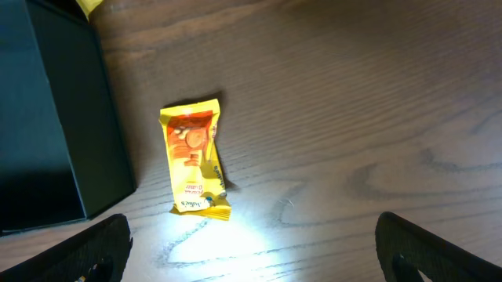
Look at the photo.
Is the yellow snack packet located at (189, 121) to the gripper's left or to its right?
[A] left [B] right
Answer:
[A] left
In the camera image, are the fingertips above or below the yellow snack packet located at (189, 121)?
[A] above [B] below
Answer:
[B] below
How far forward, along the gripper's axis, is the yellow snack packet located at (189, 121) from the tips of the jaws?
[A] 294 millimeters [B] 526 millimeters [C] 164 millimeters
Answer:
[C] 164 millimeters
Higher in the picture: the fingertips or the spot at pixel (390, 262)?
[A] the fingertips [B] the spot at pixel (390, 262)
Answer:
[A] the fingertips
